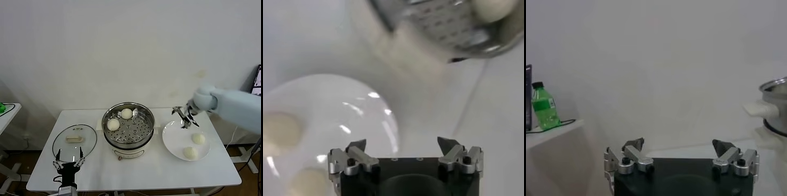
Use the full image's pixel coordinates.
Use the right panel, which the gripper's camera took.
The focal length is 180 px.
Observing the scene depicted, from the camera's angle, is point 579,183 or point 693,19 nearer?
point 693,19

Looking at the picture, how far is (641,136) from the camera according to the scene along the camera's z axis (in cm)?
77.0

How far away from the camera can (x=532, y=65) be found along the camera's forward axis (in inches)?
35.34

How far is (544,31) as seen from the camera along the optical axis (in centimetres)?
83.6

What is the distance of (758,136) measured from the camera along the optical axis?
0.329 m

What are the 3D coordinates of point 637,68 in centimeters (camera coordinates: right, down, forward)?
(-7.5, -11.7, 71.7)

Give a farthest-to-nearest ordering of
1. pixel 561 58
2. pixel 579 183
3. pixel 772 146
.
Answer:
pixel 579 183
pixel 561 58
pixel 772 146

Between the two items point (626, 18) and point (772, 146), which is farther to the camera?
point (626, 18)

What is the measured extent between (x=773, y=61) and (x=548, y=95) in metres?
0.778

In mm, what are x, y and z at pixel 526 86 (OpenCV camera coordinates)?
(-501, -46, 718)

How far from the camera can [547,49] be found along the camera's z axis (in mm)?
850

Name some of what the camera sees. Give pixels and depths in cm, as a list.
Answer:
- green bottle [545, 106]: 62.6 cm
- side table [538, 138]: 53.1 cm

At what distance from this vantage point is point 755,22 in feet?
1.783

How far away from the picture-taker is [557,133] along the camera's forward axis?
0.579m

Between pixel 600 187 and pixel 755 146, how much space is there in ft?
2.532

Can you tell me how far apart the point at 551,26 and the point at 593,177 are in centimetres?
73.8

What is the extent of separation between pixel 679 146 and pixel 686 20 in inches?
18.99

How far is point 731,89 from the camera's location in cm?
60.7
